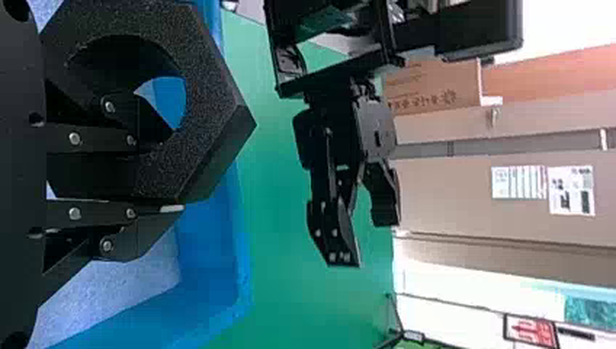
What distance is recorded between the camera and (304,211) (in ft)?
1.970

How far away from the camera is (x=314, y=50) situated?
24.58 inches

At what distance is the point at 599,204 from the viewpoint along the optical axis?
71.40 inches

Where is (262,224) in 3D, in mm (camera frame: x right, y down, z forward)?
(-76, 76, 504)

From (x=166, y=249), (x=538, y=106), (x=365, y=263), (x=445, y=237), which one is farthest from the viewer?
(x=445, y=237)

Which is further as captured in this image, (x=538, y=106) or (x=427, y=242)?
(x=427, y=242)

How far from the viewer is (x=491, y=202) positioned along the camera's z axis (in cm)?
209.5

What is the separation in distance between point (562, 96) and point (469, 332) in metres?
1.574

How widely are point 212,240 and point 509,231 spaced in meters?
2.232

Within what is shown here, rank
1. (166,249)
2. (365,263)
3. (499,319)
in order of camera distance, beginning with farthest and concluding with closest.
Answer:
(499,319) > (365,263) > (166,249)

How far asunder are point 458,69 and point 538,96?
20.56 inches

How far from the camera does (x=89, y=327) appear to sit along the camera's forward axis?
29.2 cm

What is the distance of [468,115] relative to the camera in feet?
7.059

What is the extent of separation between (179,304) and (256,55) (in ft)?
1.226

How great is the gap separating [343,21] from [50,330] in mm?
359

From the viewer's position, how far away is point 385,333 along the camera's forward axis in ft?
3.114

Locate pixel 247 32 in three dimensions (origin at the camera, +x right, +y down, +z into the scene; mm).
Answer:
(-96, -225, 486)

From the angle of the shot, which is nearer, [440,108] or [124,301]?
[124,301]

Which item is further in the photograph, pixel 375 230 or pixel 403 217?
pixel 403 217

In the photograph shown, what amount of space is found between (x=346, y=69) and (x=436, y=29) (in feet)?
0.209

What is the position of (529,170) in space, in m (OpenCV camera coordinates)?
(1.407, -0.042, 1.987)

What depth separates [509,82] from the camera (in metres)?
2.072

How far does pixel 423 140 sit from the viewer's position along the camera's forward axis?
2325 millimetres
